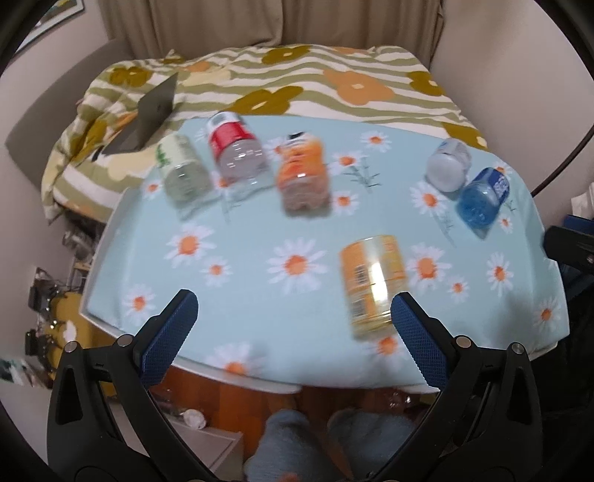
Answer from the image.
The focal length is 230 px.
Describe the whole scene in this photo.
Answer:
A table with a light blue, daisy-patterned cover holds several plastic bottles and a shiny gold can. Behind it is a bed with a striped, flowery blanket and a laptop on it, in front of closed curtains. Two black gripper fingers with dark blue pads reach in from the bottom, and someone's legs show below the table.
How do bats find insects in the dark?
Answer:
Many bats make high-pitched calls and listen for the echoes that bounce back from insects.
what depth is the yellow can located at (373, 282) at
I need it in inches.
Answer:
7.1 inches
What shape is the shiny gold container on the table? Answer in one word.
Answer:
Cylindrical
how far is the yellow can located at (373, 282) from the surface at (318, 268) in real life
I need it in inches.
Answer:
2.9 inches
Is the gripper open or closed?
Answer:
It is open.
